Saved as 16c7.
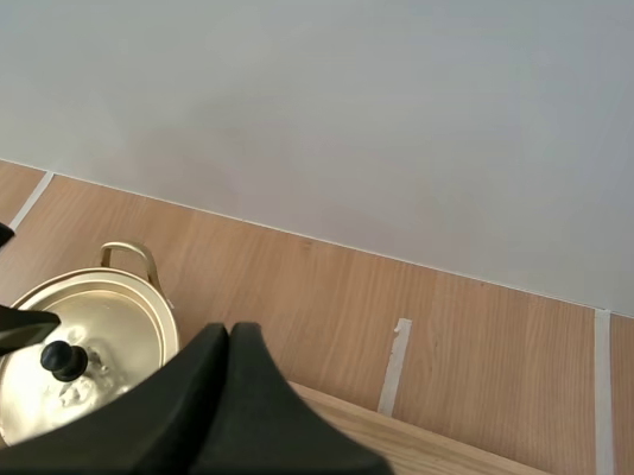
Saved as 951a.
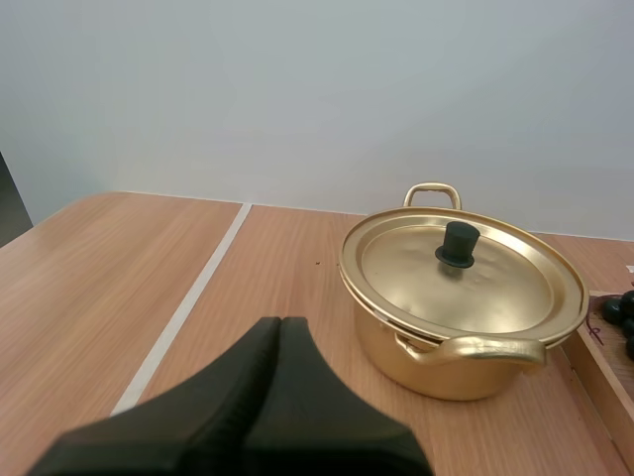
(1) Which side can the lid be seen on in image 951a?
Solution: right
